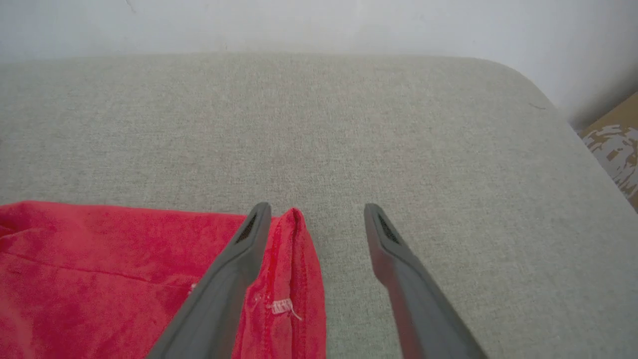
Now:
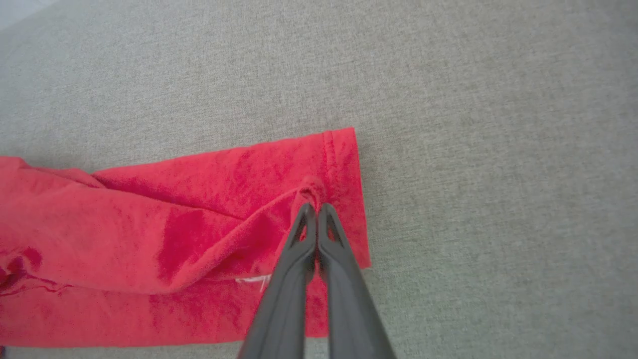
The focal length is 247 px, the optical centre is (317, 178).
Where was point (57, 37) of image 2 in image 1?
out of view
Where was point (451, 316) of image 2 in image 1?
out of view
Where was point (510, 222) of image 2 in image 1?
out of view
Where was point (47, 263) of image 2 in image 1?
out of view
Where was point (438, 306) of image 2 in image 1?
out of view
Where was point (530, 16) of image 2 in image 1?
[472, 261]
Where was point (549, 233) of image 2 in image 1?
out of view
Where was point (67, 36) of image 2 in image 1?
out of view
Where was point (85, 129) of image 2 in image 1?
out of view
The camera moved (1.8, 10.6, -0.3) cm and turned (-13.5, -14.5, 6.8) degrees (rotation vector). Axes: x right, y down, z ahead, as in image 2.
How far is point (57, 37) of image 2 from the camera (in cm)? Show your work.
Same point in image 1: out of view, so can't triangulate
Estimated depth ~ 24.4 cm
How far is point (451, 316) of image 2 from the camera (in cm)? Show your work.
Same point in image 1: out of view, so can't triangulate
Estimated depth ~ 12.4 cm
